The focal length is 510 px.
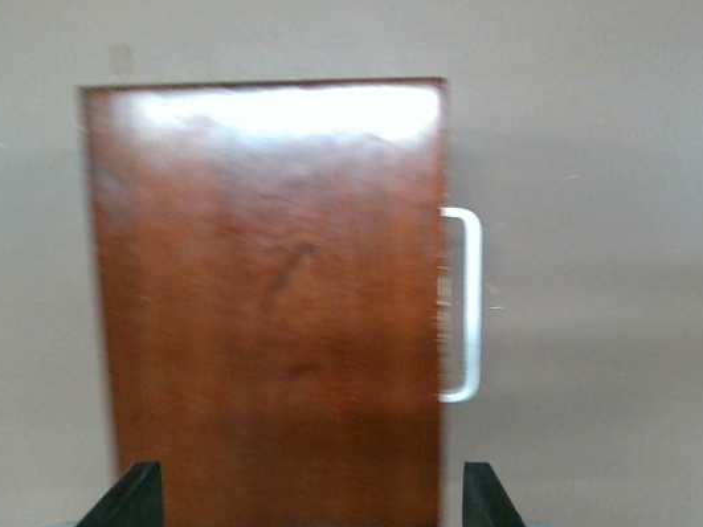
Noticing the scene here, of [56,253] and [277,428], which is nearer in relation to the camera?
[277,428]

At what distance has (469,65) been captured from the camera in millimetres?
557

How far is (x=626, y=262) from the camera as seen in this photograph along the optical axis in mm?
579

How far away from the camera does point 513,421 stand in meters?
0.600

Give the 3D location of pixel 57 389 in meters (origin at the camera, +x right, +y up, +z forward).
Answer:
(-0.348, -0.150, 0.595)

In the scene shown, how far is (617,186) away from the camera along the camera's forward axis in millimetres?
571

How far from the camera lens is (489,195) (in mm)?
572

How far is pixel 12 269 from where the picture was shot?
58.0 centimetres

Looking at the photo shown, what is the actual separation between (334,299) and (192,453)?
16.3 centimetres

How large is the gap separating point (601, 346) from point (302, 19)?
49.4 cm

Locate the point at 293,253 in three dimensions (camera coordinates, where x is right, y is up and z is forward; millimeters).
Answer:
(-42, 7, 371)

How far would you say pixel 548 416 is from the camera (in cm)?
59.9

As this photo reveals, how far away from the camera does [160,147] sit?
0.362 metres

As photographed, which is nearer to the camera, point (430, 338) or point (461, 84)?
point (430, 338)

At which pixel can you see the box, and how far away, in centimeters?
[270,310], 37.5 centimeters

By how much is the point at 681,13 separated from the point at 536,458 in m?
0.516

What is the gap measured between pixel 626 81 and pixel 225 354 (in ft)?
1.655

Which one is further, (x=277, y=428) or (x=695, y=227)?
(x=695, y=227)
